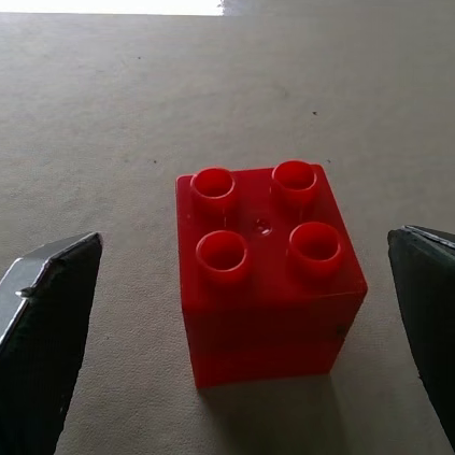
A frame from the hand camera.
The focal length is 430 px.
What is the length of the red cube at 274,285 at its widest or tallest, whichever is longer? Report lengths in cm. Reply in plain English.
From one end to the other, the red cube at 274,285 is roughly 4.7 centimeters.
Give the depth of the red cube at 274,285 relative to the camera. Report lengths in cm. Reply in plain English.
Measured from the camera, the red cube at 274,285 is 7.6 centimeters away.
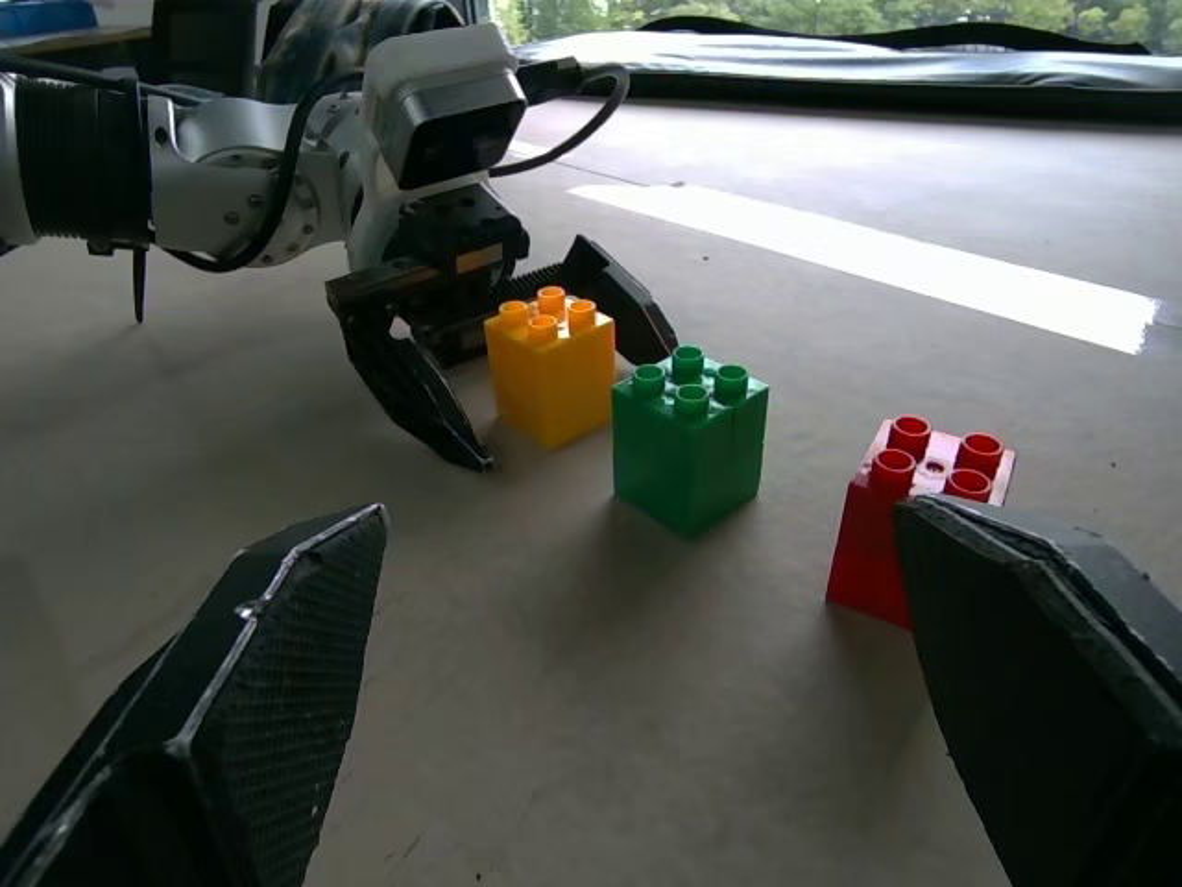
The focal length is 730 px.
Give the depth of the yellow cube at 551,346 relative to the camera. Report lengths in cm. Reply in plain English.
Measured from the camera, the yellow cube at 551,346 is 23.2 centimeters away.
